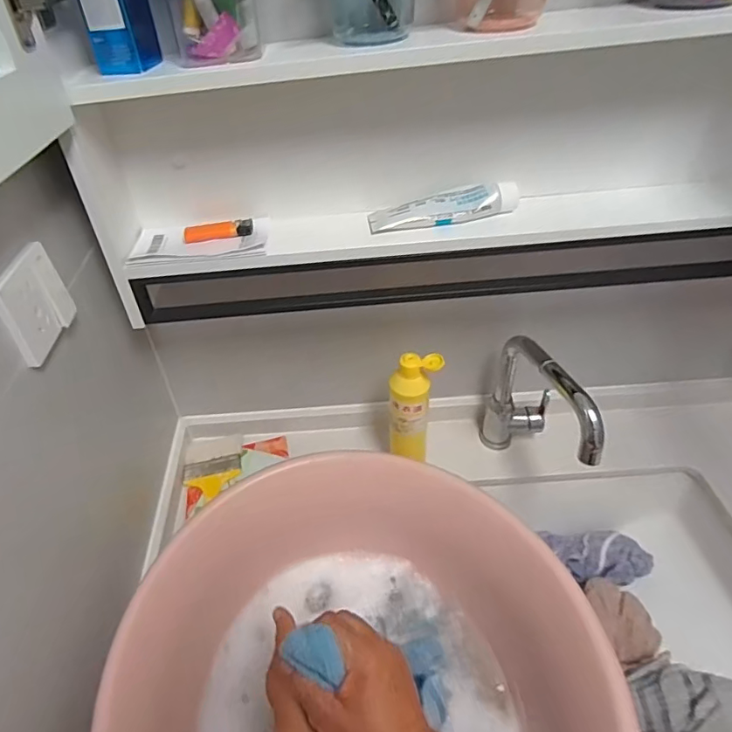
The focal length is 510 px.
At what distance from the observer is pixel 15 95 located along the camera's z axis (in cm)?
34.3

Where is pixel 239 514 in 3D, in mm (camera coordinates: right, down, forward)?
(-146, 164, 588)

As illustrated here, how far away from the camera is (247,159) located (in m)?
0.596

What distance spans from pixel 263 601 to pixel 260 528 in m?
0.106

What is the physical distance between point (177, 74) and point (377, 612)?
2.040 feet

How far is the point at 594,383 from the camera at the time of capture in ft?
3.239

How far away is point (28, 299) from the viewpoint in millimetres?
419

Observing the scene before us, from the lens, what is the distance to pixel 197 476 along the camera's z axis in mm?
817

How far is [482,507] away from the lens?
22.93 inches

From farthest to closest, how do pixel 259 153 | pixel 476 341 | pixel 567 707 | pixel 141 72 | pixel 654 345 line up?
pixel 654 345
pixel 476 341
pixel 259 153
pixel 567 707
pixel 141 72

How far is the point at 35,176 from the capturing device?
443 mm

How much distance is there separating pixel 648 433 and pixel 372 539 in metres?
0.559

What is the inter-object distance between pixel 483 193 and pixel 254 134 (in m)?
0.282

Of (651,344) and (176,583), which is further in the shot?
(651,344)

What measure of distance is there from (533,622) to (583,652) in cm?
5.5

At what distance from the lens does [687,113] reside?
57.6cm

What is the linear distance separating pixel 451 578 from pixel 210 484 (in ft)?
1.242

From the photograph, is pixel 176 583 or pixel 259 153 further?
pixel 259 153

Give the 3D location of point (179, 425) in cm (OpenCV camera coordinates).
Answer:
(-31.5, 9.8, 84.1)

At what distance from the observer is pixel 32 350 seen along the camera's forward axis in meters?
0.427

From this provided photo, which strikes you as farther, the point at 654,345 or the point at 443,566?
the point at 654,345

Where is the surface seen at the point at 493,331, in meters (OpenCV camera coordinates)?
(0.192, -0.058, 0.819)

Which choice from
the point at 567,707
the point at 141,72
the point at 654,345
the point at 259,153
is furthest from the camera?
the point at 654,345
